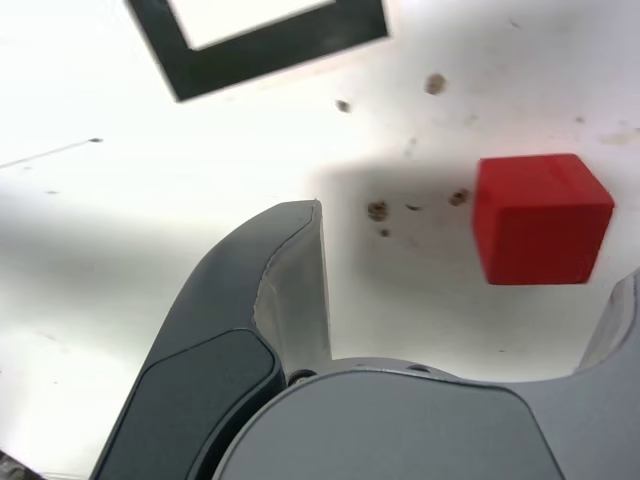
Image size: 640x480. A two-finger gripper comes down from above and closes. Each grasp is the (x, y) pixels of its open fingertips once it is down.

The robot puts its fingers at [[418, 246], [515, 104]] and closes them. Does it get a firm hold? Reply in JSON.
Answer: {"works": false, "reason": "slips"}

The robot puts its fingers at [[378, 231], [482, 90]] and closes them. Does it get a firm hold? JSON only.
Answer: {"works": false, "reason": "misses"}

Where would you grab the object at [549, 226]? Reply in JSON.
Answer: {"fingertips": [[430, 212], [630, 195]]}

